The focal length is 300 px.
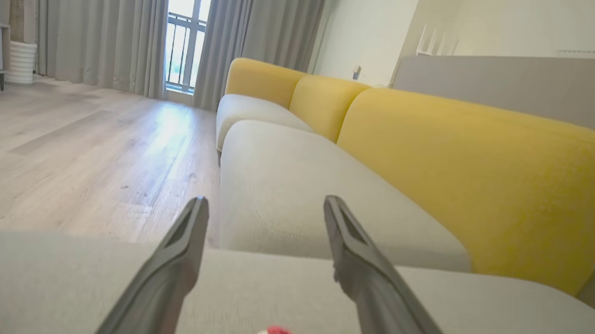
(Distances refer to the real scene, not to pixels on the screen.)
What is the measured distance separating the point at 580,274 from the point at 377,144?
0.764 m

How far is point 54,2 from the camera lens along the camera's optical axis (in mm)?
2732

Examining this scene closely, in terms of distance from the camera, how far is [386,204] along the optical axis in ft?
2.635

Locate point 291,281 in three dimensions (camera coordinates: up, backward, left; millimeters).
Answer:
(-145, -370, 8)

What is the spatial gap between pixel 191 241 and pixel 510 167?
864 millimetres

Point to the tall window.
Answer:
[186,18]

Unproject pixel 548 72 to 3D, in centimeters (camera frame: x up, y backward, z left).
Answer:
(31.0, -104.2, -81.8)

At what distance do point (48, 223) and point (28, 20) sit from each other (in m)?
2.684

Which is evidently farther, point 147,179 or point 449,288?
point 147,179

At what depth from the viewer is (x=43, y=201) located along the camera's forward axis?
3.086ft

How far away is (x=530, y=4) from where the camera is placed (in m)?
1.425

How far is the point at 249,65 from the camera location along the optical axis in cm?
266.6

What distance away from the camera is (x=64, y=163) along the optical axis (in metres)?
1.245

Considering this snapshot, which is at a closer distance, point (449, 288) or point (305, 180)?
point (449, 288)

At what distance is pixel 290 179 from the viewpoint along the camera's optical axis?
30.91 inches

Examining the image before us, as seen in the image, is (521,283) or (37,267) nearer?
(37,267)

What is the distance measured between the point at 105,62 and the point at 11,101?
4.495ft

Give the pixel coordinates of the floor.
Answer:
[162, 132]

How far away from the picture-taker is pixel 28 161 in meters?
1.166
